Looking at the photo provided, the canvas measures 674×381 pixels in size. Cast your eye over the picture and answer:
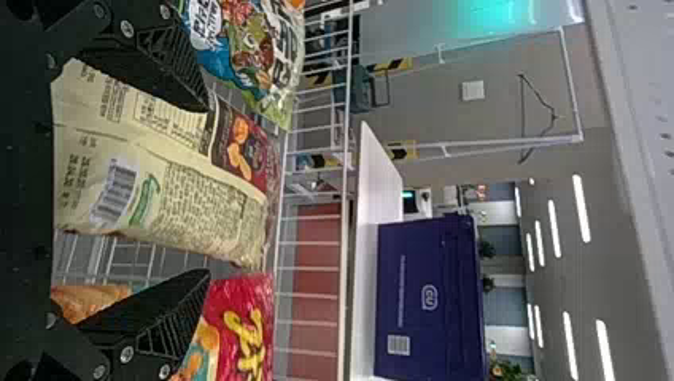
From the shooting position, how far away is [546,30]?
82.83 inches

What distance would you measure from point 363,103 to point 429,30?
0.970m

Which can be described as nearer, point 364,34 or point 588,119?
point 588,119

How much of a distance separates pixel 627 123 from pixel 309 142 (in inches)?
78.78

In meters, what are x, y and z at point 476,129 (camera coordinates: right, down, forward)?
(0.802, -0.358, 2.063)

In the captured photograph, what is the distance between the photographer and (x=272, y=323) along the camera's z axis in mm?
318

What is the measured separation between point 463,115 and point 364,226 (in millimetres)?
1303

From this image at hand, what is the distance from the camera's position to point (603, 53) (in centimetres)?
30.9

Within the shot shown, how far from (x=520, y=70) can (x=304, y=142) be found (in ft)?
4.537

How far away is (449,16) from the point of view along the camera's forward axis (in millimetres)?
2383

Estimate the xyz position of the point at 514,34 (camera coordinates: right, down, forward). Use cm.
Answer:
(107.2, -96.7, 213.3)

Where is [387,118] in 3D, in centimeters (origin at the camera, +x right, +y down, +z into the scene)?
(30.2, -47.7, 232.5)

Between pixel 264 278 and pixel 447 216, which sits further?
pixel 447 216

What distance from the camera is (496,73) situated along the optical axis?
2097mm

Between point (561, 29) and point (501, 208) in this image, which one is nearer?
point (561, 29)

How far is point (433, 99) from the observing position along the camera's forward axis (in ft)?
7.282

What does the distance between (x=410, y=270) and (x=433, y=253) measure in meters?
0.094

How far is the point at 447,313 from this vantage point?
3.413ft

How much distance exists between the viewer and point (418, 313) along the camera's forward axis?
3.550 ft

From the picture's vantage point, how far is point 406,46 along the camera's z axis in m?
2.456

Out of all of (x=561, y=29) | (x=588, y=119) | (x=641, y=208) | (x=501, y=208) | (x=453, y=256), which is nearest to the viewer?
(x=641, y=208)

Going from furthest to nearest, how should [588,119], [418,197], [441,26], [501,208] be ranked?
[501,208] > [418,197] > [441,26] > [588,119]

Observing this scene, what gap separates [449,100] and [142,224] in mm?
2199
